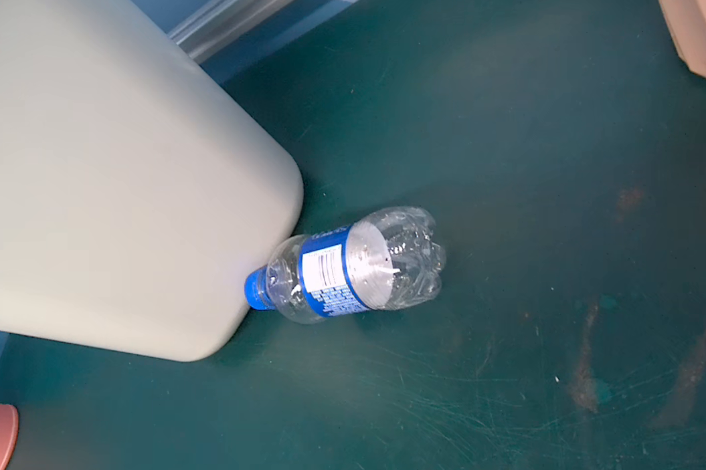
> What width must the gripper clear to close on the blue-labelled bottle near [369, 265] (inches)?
Just about 2.0 inches.
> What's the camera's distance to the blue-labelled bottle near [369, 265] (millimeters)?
That's 276 millimeters.
